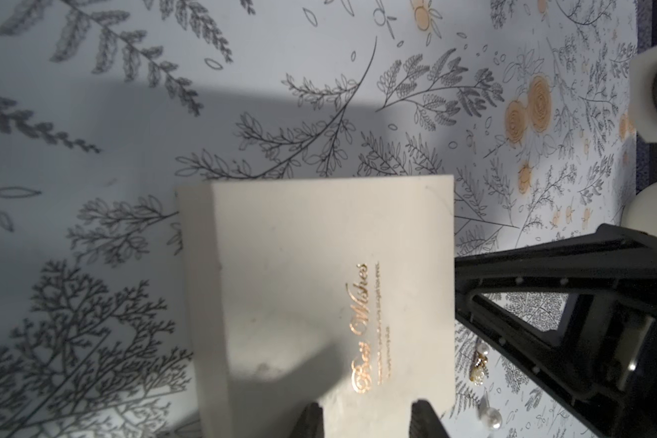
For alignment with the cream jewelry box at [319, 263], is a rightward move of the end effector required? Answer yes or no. no
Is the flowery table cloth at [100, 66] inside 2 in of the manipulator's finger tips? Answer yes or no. no
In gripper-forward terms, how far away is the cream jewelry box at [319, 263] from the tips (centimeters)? approximately 1.6 cm
